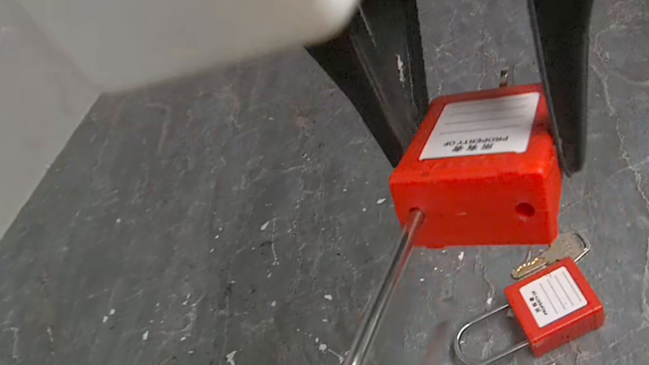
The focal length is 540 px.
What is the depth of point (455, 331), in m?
0.339
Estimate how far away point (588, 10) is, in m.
0.106
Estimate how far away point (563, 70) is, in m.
0.115
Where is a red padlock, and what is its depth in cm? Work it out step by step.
Position in the image: (553, 301)
Opposite edges: (508, 287), (541, 354)
Size in the image = √((541 − 508)² + (354 − 287)²) = 75 px
True size ≈ 4.1 cm
Distance from the camera = focal length × true size ÷ size in the image = 540 × 4.1 ÷ 75 = 29.5 cm
